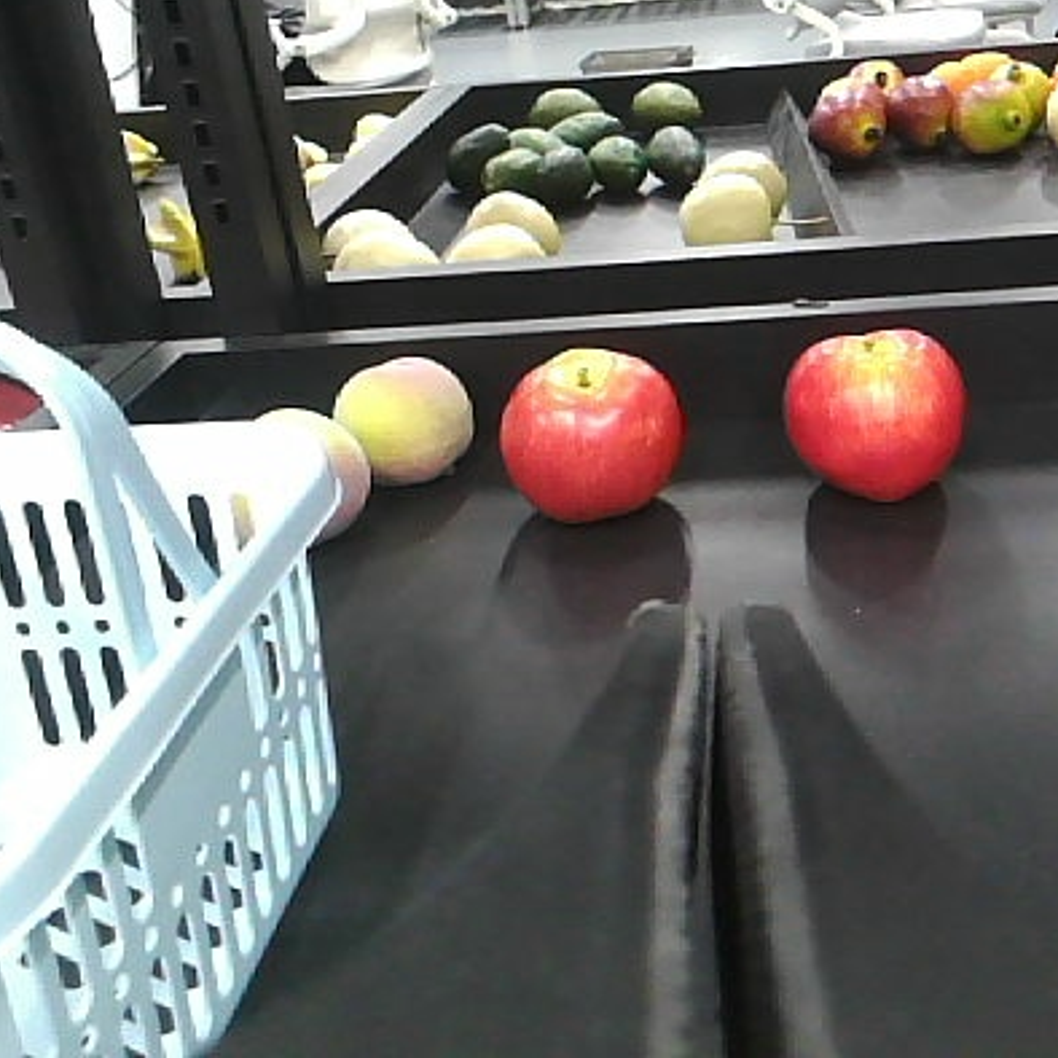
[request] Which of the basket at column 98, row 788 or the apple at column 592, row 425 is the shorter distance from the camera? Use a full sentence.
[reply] Of the apple at column 592, row 425 and the basket at column 98, row 788, the one nearer the lens is the basket.
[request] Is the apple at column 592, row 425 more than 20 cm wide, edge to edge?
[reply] No
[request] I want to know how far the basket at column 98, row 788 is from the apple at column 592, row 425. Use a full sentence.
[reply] In the real scene, the basket at column 98, row 788 and the apple at column 592, row 425 are separated by 38.8 cm, point to point.
